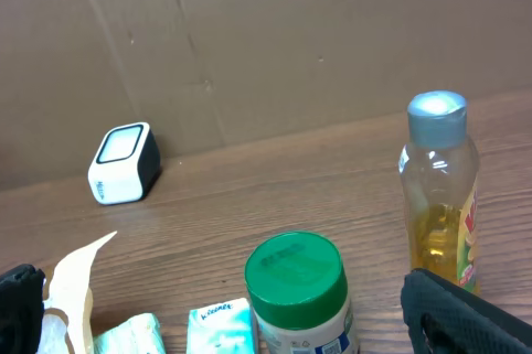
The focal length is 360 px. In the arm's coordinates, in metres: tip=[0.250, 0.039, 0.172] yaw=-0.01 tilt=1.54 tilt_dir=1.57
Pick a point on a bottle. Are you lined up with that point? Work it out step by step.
Bottle: at (439, 194)
Spot straight below the gripper: below the picture
Offset right in the picture ≈ 0.108 m
Offset up in the picture ≈ 0.113 m
Picture right, in the arm's axes = (cos(yaw), sin(yaw)) = (cos(-0.01), sin(-0.01)) = (1.000, -0.010)
Picture up, in the arm's axes = (-sin(yaw), cos(yaw)) = (0.010, 1.000)
Move = offset right × picture right + offset up × picture up = 0.108 × (1.000, -0.010) + 0.113 × (0.010, 1.000) = (0.109, 0.112) m
Target = tip + move = (0.250, 0.039) + (0.109, 0.112) = (0.359, 0.151) m
Distance to move = √(0.109² + 0.112²) = 0.156 m
Lined up (within 0.02 m)? 0.156 ≥ 0.02, so no
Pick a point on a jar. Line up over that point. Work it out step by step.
Jar: at (299, 288)
Spot straight below the gripper: below the picture
Offset right in the picture ≈ 0.012 m
Offset up in the picture ≈ 0.090 m
Picture right, in the arm's axes = (cos(yaw), sin(yaw)) = (cos(-0.01), sin(-0.01)) = (1.000, -0.010)
Picture up, in the arm's axes = (-sin(yaw), cos(yaw)) = (0.010, 1.000)
Move = offset right × picture right + offset up × picture up = 0.012 × (1.000, -0.010) + 0.090 × (0.010, 1.000) = (0.013, 0.090) m
Target = tip + move = (0.250, 0.039) + (0.013, 0.090) = (0.263, 0.129) m
Distance to move = √(0.013² + 0.090²) = 0.091 m
Lined up already (within 0.02 m)? 0.091 ≥ 0.02, so no
